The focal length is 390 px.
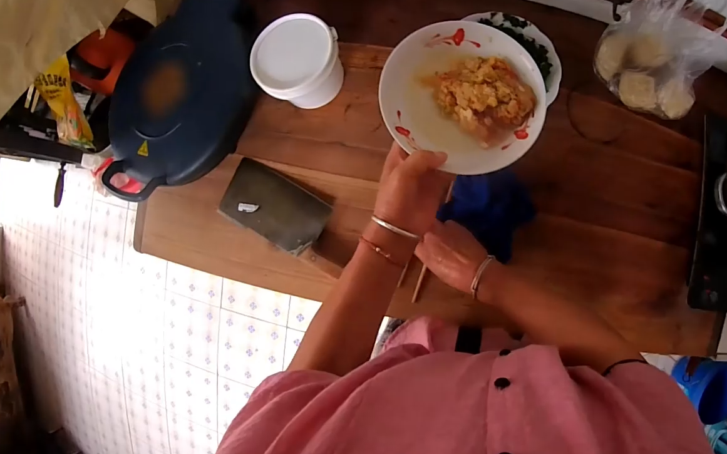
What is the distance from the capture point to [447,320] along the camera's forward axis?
0.576m

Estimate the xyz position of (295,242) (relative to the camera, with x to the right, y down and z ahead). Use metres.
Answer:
(-0.111, 0.025, 0.620)

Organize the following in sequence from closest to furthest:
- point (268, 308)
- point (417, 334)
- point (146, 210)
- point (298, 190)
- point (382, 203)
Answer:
point (382, 203) < point (417, 334) < point (298, 190) < point (146, 210) < point (268, 308)

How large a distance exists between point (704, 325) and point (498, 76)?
2.064 ft

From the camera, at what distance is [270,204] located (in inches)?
24.92

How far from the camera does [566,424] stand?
0.209 metres

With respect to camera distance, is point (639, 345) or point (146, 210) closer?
point (639, 345)

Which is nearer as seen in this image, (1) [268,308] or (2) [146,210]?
(2) [146,210]

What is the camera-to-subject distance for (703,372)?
1.011 metres

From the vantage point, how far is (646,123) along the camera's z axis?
1.731ft

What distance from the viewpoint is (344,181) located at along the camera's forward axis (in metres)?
0.621

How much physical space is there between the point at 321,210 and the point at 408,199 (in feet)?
0.844

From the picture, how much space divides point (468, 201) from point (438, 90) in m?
0.189

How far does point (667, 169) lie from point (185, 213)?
89.9 cm

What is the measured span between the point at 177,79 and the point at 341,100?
0.970ft

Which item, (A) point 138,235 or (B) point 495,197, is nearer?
(B) point 495,197

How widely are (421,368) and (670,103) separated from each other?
1.965ft

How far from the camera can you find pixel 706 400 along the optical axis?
3.292ft

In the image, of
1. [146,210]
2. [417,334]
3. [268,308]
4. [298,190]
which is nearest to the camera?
[417,334]

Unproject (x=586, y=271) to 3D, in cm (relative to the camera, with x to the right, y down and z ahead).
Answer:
(35.9, 7.3, 55.1)

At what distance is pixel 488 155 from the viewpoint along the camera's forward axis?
410 millimetres

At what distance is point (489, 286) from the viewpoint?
0.454 metres

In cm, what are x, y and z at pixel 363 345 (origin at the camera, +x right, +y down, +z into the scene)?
(-0.2, 12.9, 40.9)
